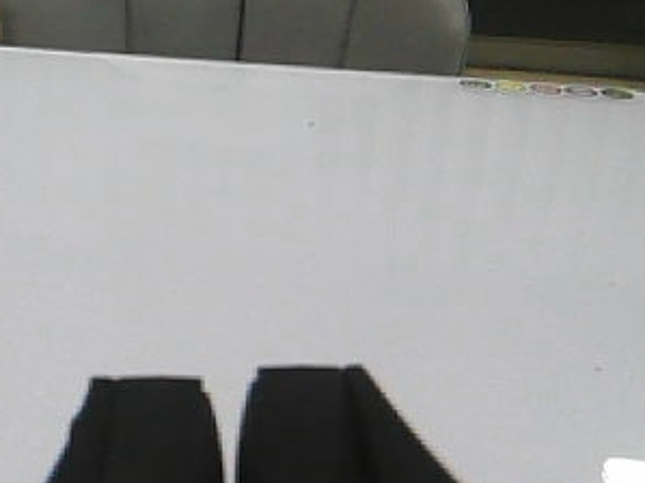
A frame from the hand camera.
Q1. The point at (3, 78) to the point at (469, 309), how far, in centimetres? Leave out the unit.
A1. 43.3

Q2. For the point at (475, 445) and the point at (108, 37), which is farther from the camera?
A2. point at (108, 37)

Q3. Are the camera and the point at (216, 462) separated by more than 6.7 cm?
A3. Yes.

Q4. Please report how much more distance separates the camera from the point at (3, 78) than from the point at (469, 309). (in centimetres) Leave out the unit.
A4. 24.7

